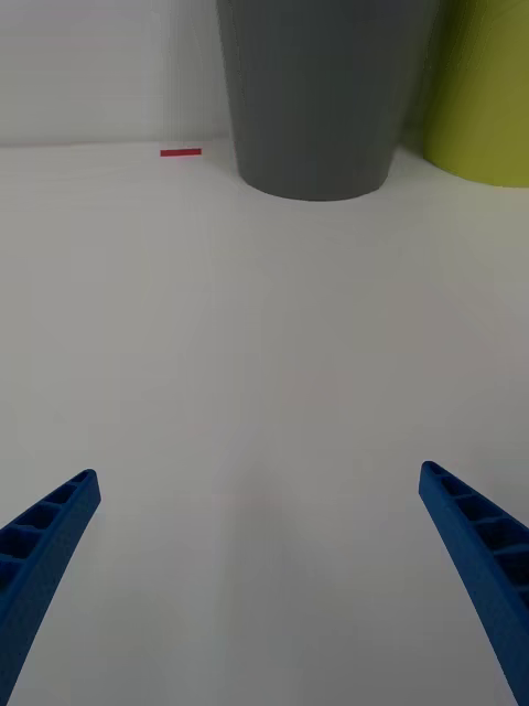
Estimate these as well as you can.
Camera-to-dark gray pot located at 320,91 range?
330 millimetres.
